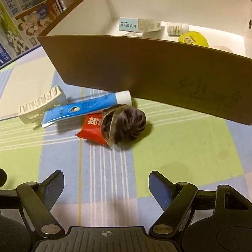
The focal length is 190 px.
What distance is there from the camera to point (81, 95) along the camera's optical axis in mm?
339

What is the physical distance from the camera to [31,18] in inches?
15.17

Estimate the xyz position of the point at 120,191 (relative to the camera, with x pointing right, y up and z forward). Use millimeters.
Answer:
(-6, -87, 241)

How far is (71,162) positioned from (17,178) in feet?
0.342

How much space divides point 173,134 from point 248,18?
0.314 meters

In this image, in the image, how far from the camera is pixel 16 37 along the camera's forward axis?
1.326 ft

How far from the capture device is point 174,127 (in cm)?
27.8

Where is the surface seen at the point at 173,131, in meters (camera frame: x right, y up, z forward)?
(0.070, -0.009, 0.274)

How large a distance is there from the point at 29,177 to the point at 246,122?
35.3 cm

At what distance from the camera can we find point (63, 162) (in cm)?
27.6

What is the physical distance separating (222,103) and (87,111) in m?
0.201

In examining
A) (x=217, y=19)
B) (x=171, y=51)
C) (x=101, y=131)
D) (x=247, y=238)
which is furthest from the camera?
(x=217, y=19)

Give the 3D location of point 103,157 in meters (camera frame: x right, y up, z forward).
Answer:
(-0.032, -0.046, 0.271)

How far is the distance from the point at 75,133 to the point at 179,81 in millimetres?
179

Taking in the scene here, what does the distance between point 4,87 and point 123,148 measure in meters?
0.354

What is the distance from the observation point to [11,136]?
1.056 feet

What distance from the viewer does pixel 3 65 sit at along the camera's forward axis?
0.446 m

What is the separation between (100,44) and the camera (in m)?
0.235

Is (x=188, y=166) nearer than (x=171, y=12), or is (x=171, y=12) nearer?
(x=188, y=166)

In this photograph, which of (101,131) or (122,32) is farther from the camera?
(122,32)

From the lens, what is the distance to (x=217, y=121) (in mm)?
269

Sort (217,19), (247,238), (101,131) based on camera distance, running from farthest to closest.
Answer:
(217,19)
(101,131)
(247,238)

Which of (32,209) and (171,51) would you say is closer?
(32,209)
